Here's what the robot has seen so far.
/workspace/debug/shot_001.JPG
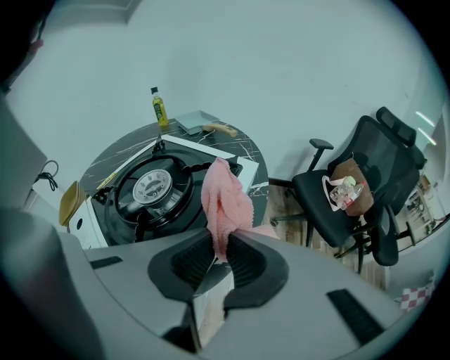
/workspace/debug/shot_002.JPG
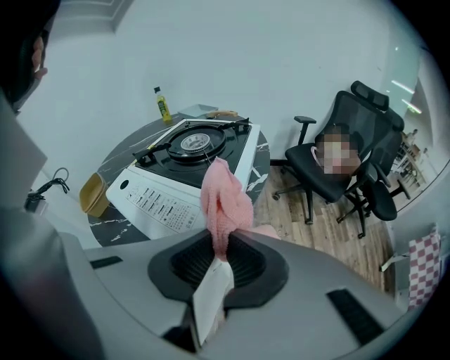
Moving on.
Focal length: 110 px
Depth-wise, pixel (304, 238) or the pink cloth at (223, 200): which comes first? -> The pink cloth at (223, 200).
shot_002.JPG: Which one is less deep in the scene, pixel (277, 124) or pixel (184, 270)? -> Pixel (184, 270).
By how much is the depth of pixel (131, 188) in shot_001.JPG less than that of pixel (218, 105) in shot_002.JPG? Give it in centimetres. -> 61.6 cm.
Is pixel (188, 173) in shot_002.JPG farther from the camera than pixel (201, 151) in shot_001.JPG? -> Nope.
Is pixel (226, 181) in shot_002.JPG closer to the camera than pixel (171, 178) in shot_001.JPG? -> Yep.
